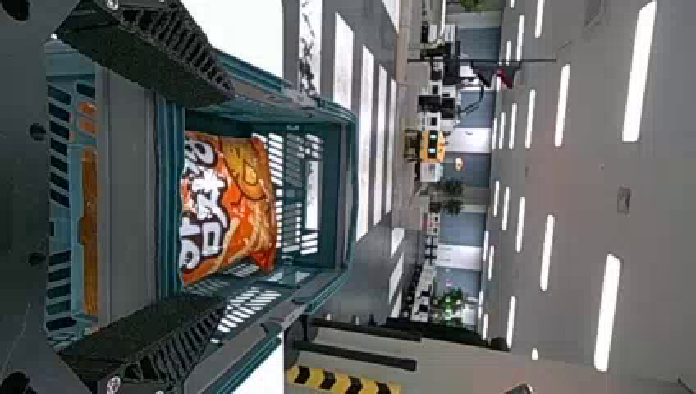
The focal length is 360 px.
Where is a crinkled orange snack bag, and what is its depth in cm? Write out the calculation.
Position in the image: (228, 225)
Edge pixels: (228, 138), (228, 266)
Span in the image = 266 - 138 = 128 px
True span ≈ 12.8 cm
Distance = focal length * true span / span in the image = 360 * 12.8 / 128 = 36.0 cm
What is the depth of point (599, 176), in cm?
434.7
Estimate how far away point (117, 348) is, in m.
0.16
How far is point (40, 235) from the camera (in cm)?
12.1
